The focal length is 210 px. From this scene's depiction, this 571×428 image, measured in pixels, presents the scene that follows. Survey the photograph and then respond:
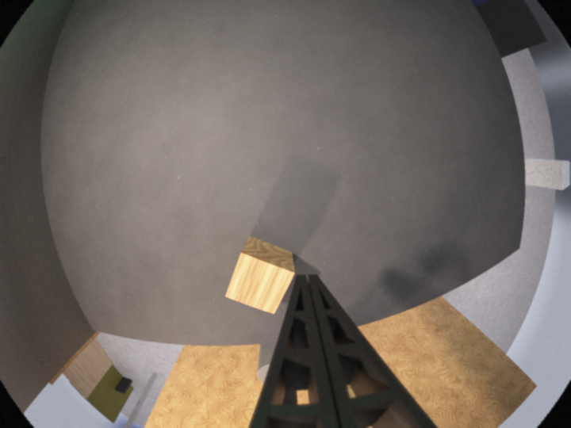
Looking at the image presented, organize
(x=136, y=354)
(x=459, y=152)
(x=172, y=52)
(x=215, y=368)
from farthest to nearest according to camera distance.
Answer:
(x=136, y=354) → (x=215, y=368) → (x=459, y=152) → (x=172, y=52)

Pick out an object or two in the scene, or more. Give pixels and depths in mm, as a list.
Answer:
- block (261, 275): 206 mm

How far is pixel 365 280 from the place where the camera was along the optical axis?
0.904 ft

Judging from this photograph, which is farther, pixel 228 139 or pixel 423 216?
pixel 423 216

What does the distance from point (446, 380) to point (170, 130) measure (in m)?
0.875

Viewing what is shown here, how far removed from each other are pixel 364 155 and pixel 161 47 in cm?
34.8

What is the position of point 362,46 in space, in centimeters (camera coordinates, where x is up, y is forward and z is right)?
(24.0, 21.0, 11.0)

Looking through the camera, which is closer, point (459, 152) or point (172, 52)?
point (172, 52)

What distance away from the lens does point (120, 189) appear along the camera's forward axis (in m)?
0.241

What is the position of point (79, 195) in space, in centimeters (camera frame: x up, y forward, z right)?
(3.4, 23.9, -37.7)

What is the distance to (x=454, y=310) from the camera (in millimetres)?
576

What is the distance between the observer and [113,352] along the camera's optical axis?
139.5 centimetres

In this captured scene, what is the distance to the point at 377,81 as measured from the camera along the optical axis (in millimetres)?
222

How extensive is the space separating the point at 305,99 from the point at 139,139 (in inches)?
9.30

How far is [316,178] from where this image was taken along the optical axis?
247mm

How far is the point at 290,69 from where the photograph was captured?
0.219m

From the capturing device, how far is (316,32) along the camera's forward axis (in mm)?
206

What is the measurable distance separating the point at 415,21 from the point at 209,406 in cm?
107.8
